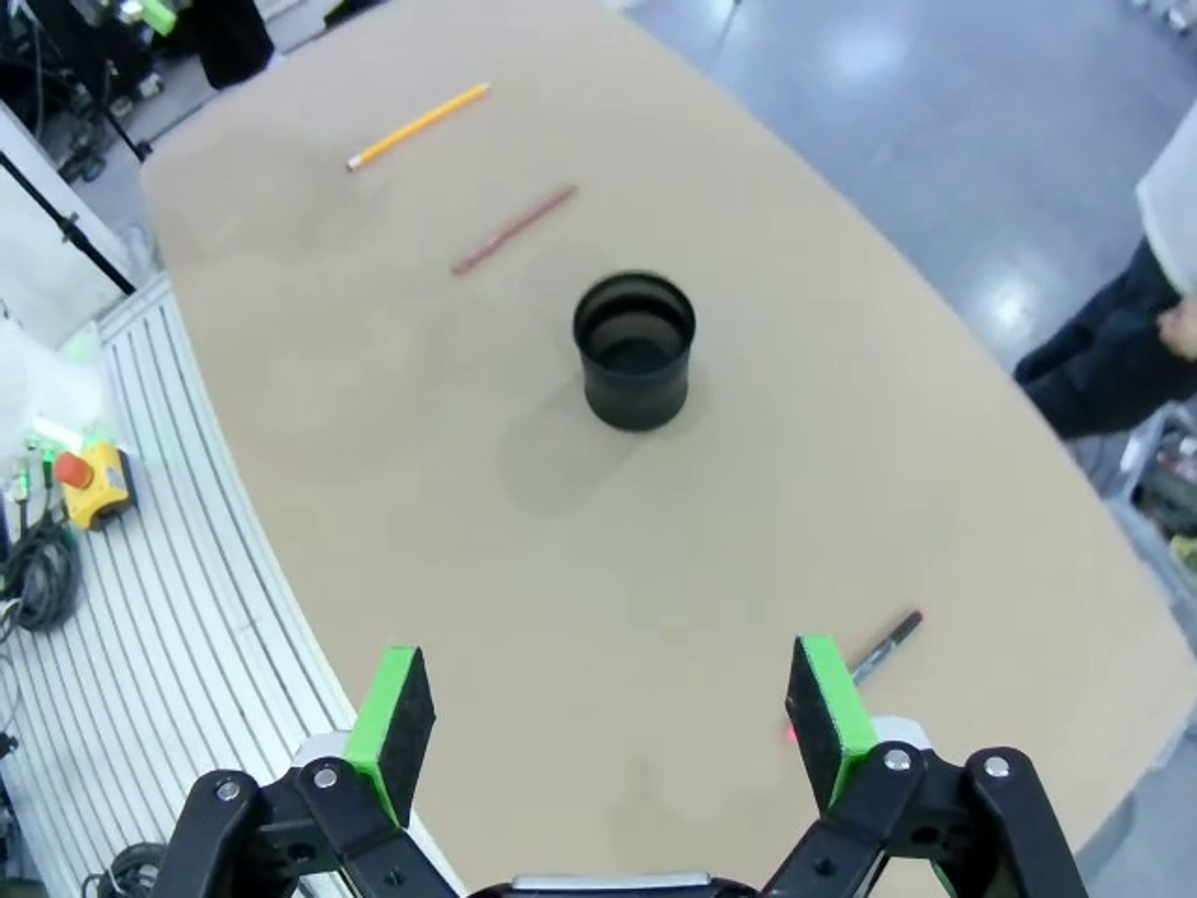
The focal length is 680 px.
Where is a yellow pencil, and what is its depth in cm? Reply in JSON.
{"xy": [475, 92], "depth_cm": 65.5}
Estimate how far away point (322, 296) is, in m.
0.591
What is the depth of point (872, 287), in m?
0.555
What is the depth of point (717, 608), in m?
0.483
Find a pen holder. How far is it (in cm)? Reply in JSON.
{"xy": [633, 318], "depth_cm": 49.0}
